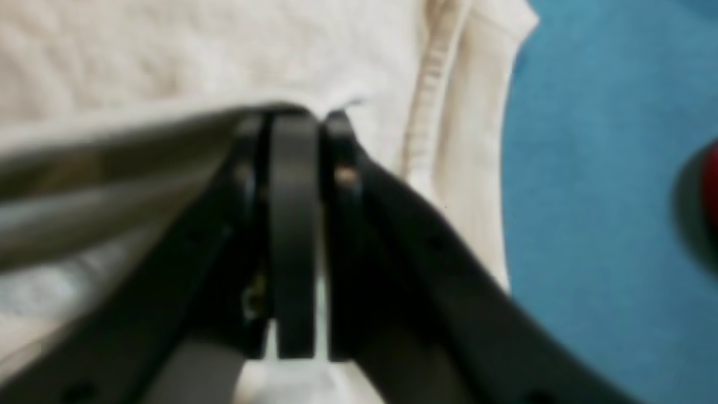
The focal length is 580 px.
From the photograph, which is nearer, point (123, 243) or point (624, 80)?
point (123, 243)

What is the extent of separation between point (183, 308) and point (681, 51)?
0.178m

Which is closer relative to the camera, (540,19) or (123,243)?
(123,243)

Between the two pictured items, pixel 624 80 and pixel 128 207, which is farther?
pixel 624 80

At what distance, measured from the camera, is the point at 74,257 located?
5.85 inches

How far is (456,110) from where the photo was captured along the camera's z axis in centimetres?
17.2

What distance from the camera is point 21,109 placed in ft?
0.541

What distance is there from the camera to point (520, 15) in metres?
0.176

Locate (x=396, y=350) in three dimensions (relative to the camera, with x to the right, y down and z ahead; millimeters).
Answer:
(5, 21, 83)

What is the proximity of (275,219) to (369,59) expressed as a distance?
9.7cm

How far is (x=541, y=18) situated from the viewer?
7.27 inches

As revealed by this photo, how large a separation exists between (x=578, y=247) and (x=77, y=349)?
14.2cm

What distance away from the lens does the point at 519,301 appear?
165 millimetres

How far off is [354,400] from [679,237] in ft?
0.341

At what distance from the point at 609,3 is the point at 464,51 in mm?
53

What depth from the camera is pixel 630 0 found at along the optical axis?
18.8 cm

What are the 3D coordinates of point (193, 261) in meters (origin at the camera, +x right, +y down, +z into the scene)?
(-0.023, 0.008, 0.078)

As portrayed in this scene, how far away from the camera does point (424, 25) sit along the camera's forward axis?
0.583 feet

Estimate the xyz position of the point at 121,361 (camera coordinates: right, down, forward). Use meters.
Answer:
(-0.026, 0.017, 0.061)

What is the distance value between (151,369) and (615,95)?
16.4 cm

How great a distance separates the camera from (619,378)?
0.163m
